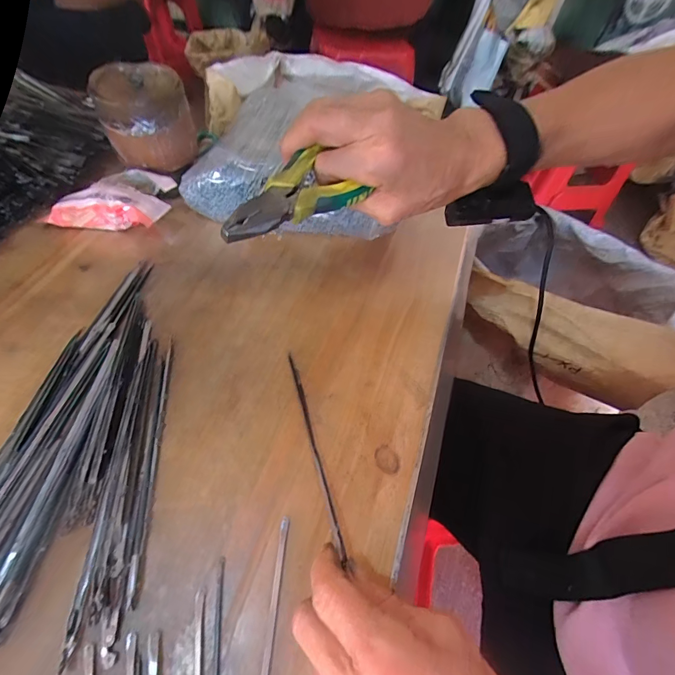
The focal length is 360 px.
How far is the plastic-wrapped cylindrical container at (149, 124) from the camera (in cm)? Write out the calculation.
Edges: (143, 62), (143, 169)
Physical size ≈ 11.1 cm
Apparent size = 169 - 62 = 107 px
Distance = focal length · physical size / apparent size = 360 · 11.1 / 107 = 37.3 cm
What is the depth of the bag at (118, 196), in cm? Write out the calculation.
Edges: (51, 207), (171, 207)
Physical size ≈ 12.5 cm
Apparent size = 171 - 51 = 120 px
Distance = focal length · physical size / apparent size = 360 · 12.5 / 120 = 37.5 cm
